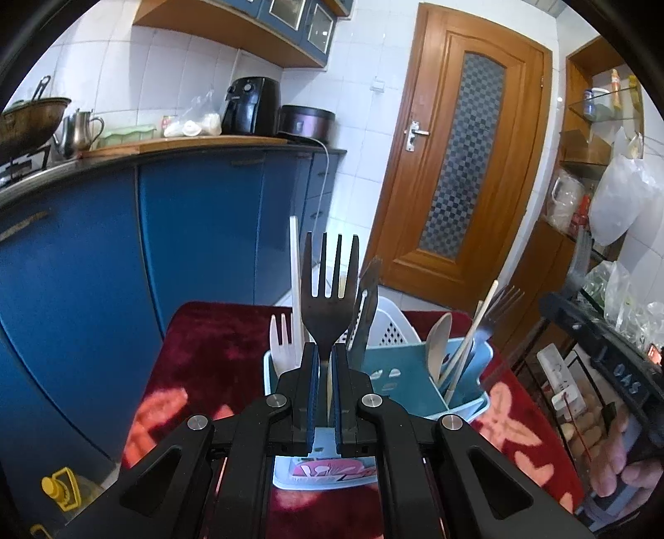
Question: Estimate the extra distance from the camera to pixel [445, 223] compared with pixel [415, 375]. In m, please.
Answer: 1.15 m.

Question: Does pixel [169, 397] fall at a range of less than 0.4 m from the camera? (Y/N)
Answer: Y.

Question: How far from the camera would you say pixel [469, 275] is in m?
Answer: 1.42 m.

